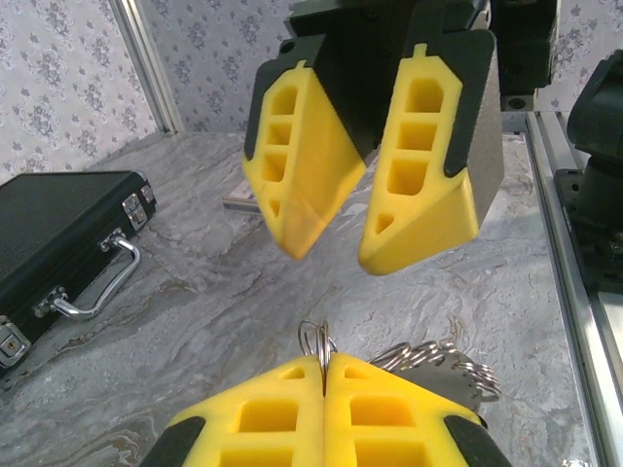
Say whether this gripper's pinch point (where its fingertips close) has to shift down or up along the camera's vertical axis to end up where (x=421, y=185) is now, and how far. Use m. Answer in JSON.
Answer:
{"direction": "up", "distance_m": 0.049}

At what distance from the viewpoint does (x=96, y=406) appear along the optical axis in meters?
0.291

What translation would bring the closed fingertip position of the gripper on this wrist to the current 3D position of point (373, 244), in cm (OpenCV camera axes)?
(1.5, -3.2, 1.5)

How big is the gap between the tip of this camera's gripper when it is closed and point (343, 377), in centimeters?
1.7

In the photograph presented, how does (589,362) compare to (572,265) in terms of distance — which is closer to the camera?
(589,362)

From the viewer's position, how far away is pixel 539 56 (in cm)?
12.3

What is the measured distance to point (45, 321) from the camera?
35.5 cm

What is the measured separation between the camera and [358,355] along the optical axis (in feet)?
0.977

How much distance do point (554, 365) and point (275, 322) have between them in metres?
0.216

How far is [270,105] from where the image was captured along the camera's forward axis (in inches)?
5.34

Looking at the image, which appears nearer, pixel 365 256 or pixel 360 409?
pixel 360 409

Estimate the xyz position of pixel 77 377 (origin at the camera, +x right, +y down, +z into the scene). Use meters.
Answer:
(-0.199, 0.120, 0.315)

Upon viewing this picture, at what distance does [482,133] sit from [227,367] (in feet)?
0.879

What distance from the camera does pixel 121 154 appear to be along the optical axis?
2.397 ft

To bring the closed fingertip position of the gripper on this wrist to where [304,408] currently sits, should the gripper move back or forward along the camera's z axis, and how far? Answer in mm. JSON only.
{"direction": "back", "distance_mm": 26}

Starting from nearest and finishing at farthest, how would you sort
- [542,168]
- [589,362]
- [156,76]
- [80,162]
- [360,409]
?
1. [360,409]
2. [589,362]
3. [542,168]
4. [80,162]
5. [156,76]

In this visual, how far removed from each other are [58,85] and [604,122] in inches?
30.09

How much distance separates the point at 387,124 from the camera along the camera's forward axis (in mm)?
110

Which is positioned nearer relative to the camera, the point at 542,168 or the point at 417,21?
the point at 417,21

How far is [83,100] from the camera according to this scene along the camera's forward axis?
26.87 inches

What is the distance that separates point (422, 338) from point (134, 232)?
362mm

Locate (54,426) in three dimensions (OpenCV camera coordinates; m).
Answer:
(-0.196, 0.144, 0.282)

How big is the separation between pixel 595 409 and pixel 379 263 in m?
0.231

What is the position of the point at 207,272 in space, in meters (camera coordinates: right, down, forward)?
(-0.115, 0.041, 0.404)

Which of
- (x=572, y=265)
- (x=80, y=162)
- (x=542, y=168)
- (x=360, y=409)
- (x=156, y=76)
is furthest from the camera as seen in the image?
(x=156, y=76)

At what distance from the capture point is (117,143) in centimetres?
75.9

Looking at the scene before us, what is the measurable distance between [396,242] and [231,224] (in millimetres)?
387
